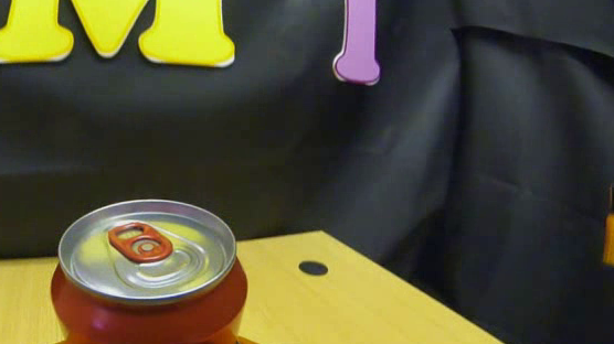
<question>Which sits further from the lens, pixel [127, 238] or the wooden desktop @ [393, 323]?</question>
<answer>The wooden desktop @ [393, 323].</answer>
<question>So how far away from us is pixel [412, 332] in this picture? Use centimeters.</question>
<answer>46.1cm.</answer>
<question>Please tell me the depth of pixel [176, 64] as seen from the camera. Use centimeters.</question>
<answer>45.5cm.</answer>
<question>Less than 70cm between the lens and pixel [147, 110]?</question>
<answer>Yep.</answer>
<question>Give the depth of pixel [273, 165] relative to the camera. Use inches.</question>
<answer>24.2in.</answer>
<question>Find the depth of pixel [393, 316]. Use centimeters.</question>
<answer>49.5cm.</answer>
